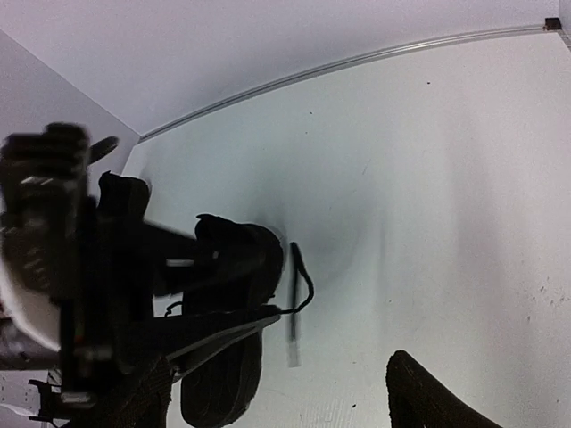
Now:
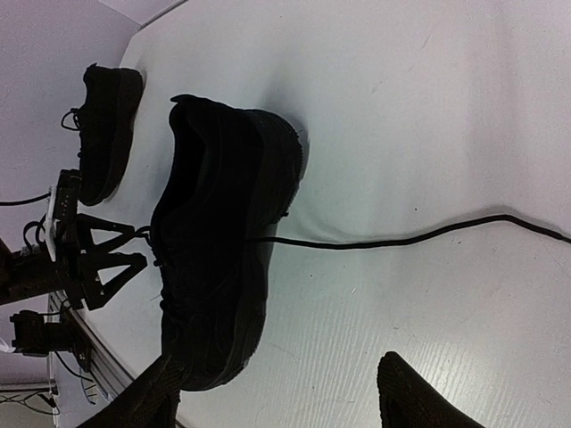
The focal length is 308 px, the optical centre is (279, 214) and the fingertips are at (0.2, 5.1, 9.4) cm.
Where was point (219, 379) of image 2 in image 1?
[227, 417]
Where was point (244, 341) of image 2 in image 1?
[246, 387]
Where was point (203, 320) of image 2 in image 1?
[218, 368]
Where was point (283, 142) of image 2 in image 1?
[270, 245]
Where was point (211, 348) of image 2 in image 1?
[224, 389]
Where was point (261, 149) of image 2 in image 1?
[257, 250]
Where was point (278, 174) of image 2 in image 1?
[268, 268]
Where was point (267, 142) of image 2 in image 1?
[260, 245]
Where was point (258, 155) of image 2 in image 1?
[255, 255]
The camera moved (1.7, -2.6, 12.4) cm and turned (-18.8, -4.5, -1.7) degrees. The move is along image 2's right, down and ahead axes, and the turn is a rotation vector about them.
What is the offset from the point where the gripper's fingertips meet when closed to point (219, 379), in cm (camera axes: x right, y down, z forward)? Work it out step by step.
Same point in image 1: (227, 417)
Lens distortion: too large to triangulate
Depth ≈ 25.9 cm
Right of the camera ≈ -5.7 cm
Down from the camera ≈ 15.6 cm
From the fingertips = (right, down, depth) - fingertips = (-5.7, 15.6, 25.9) - (0.2, 5.1, 9.4) = (-5.9, 10.5, 16.5) cm
Between the fingers? no
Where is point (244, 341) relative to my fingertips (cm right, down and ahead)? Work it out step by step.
Same point in image 1: (246, 387)
Lens distortion: too large to triangulate
Depth ≈ 26.2 cm
Right of the camera ≈ -3.2 cm
Down from the camera ≈ 11.5 cm
From the fingertips = (right, down, depth) - fingertips = (-3.2, 11.5, 26.2) - (0.2, 5.1, 9.4) = (-3.4, 6.4, 16.8) cm
Between the fingers? no
